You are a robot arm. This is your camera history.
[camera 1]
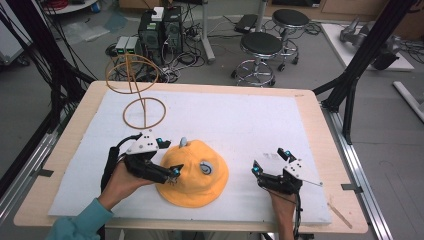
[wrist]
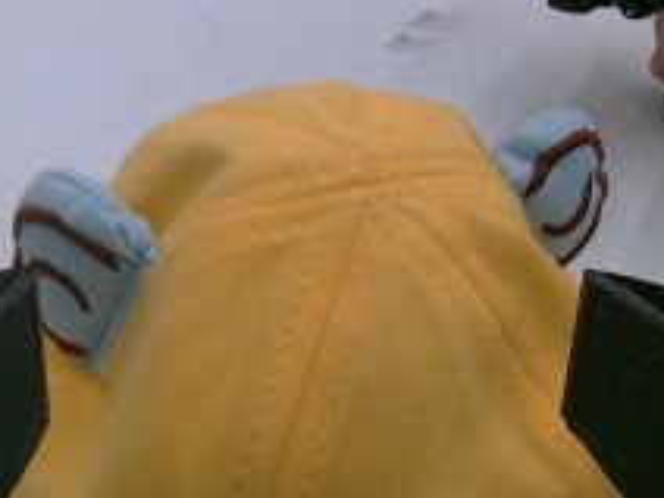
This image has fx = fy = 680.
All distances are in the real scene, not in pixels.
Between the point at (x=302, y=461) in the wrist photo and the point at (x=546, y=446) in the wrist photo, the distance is 40 mm.
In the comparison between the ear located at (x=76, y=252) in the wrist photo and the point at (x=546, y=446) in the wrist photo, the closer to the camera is the point at (x=546, y=446) in the wrist photo.
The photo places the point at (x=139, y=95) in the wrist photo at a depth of 341 mm.
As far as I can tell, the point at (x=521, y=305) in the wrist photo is 125 mm from the camera.
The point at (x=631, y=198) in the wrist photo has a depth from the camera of 318 mm.
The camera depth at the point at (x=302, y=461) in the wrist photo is 118 mm.
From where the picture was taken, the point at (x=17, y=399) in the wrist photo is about 83 mm away.
